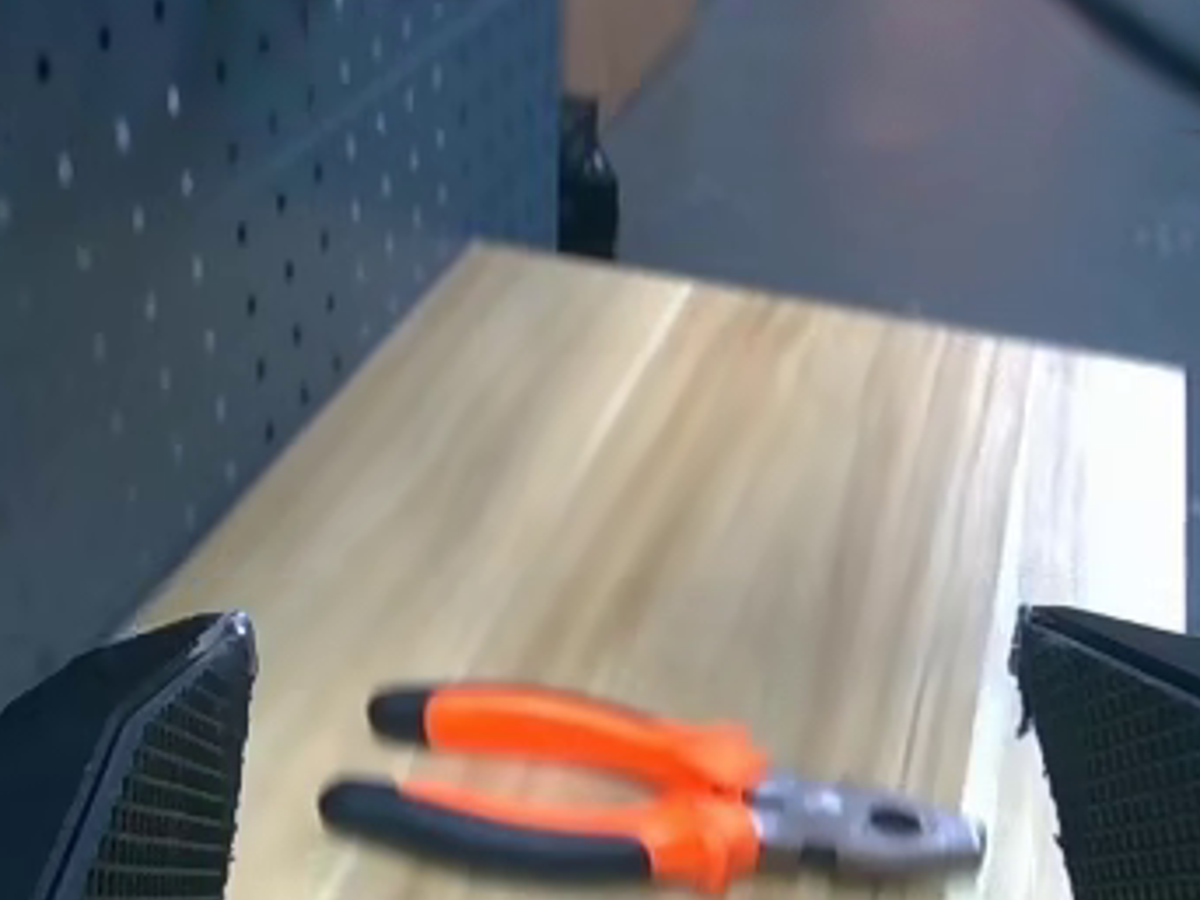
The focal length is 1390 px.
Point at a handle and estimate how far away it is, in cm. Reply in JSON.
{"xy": [540, 723], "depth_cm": 35.4}
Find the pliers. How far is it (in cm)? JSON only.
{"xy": [725, 817], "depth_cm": 32.3}
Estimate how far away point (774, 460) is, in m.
0.46
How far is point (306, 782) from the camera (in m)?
0.35
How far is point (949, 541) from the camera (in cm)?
43.1
